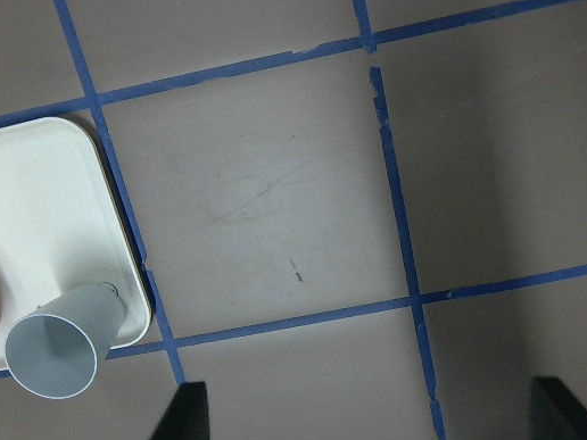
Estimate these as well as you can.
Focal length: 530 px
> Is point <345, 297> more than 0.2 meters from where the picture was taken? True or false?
true
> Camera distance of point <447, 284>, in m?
approximately 0.483 meters
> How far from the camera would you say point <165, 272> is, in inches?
approximately 19.8 inches
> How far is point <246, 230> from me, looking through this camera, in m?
approximately 0.483 meters
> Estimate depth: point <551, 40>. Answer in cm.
approximately 41.1 centimeters
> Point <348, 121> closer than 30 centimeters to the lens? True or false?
false
